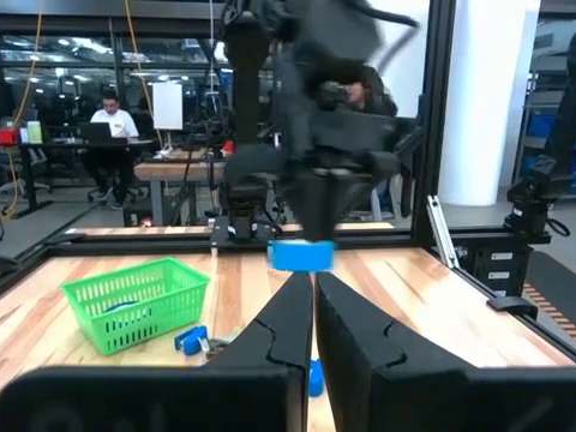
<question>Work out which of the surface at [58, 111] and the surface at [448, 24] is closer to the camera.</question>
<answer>The surface at [448, 24].</answer>
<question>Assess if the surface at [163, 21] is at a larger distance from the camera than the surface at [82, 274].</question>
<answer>Yes.</answer>
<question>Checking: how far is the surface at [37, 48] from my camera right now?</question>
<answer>4.39 m.</answer>
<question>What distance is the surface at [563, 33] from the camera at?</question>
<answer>4.65 m.</answer>
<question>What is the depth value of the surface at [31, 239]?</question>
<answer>3.33 m.</answer>
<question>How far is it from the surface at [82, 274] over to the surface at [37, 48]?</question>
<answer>4.96 m.</answer>
